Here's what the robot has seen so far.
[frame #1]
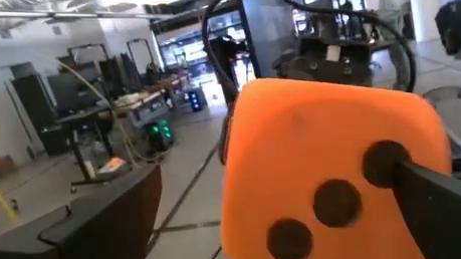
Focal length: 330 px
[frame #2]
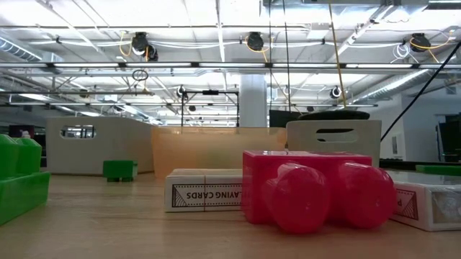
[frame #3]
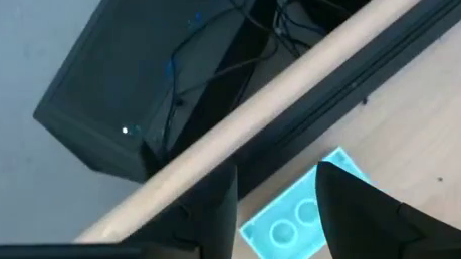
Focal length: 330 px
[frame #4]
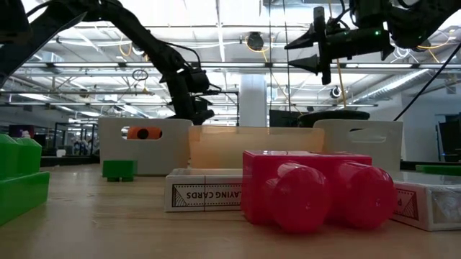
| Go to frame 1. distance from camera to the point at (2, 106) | 5.5m |
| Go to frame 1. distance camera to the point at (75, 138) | 4.3m |
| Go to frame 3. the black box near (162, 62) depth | 0.5m |
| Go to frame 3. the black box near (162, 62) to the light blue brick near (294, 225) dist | 0.4m |
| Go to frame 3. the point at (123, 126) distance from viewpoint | 0.5m |
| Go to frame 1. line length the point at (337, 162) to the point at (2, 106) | 6.5m |
